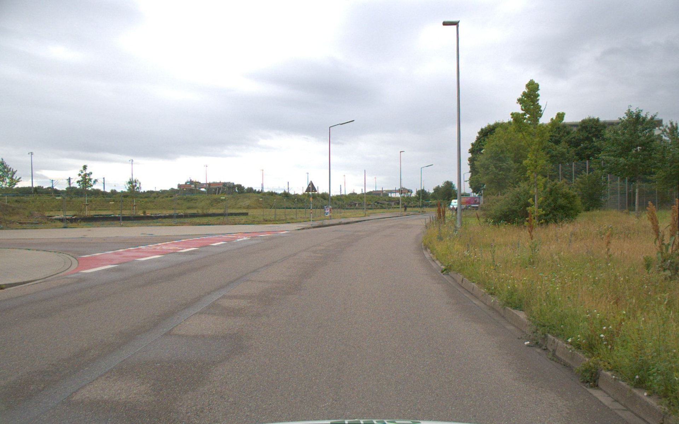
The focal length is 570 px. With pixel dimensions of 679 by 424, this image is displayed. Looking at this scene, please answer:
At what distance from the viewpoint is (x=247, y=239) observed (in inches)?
868

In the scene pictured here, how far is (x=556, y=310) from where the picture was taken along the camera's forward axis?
6.28 meters

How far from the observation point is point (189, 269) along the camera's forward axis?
12.3 meters

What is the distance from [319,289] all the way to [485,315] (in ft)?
10.8

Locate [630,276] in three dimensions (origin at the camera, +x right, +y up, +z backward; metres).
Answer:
(3.91, -0.89, -7.82)

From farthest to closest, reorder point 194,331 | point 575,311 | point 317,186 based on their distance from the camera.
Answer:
1. point 317,186
2. point 194,331
3. point 575,311

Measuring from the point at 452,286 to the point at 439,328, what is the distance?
138 inches

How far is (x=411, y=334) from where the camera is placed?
21.1 ft

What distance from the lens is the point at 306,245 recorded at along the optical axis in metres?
19.6

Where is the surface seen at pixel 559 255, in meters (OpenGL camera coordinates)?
(3.91, -0.83, -10.40)

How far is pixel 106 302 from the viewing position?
26.9 feet

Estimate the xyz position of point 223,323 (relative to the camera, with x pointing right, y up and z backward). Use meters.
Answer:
(-1.45, -1.31, -6.80)

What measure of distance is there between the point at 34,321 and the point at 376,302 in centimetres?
451

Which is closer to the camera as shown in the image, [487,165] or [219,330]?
[219,330]

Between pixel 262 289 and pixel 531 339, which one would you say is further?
pixel 262 289

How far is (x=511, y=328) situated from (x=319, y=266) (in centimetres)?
679

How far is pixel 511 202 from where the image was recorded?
74.5 ft

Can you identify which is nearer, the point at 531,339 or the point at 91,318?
the point at 531,339

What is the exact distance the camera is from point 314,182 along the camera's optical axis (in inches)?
1523

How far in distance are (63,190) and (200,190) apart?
8553 mm

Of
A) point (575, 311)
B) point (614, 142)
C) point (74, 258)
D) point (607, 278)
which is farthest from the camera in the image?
point (614, 142)

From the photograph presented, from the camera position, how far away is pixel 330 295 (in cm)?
902

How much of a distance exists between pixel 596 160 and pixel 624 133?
2321mm
